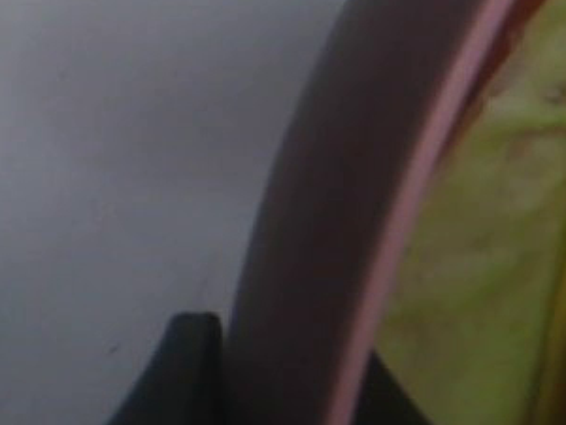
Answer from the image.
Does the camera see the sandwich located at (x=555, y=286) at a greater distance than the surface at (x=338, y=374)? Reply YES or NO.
YES.
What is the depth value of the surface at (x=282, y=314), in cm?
8.6 cm.
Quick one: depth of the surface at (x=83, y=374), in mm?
308 mm.
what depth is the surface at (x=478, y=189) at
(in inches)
4.5 in.
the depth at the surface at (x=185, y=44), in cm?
29.1 cm.
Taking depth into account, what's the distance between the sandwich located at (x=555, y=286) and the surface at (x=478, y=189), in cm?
1.4 cm.
